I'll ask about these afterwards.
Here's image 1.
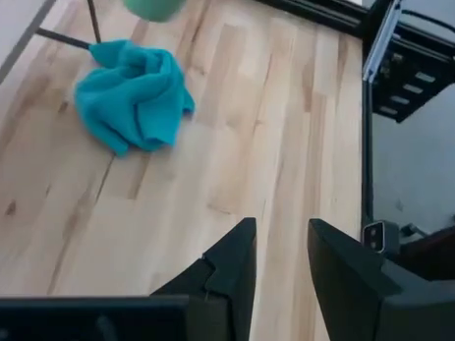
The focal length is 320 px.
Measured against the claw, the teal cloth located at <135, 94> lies left.
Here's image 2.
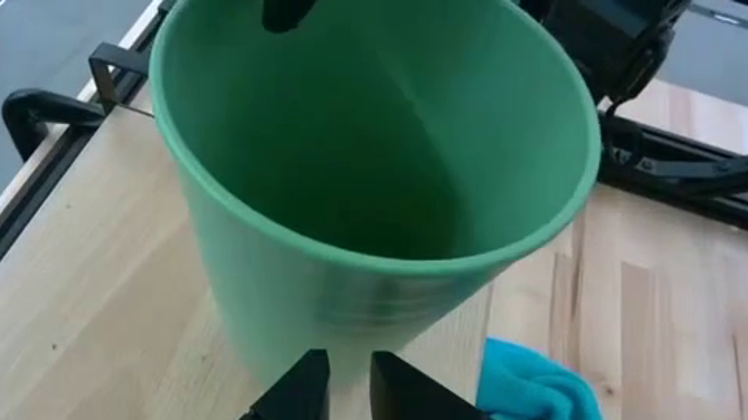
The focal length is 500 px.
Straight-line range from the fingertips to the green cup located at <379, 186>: seventy-one millimetres.
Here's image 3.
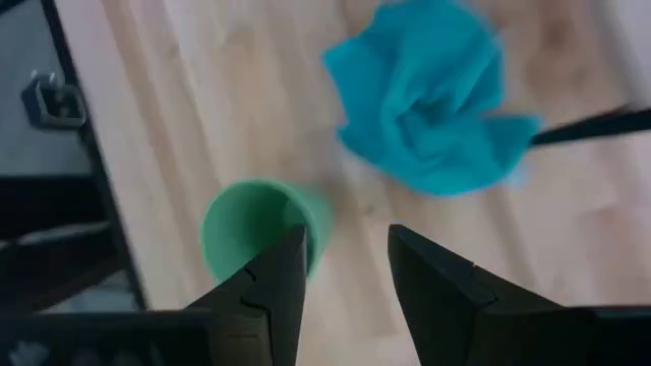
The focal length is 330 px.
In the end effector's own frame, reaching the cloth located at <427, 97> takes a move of seventy-four millimetres to the right, twenty-five millimetres up and one hundred eighty millimetres forward.
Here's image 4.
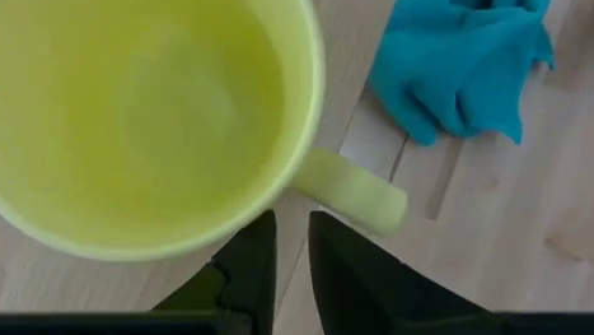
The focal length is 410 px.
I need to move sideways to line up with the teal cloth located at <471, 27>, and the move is one hundred thirty-eight millimetres to the right.
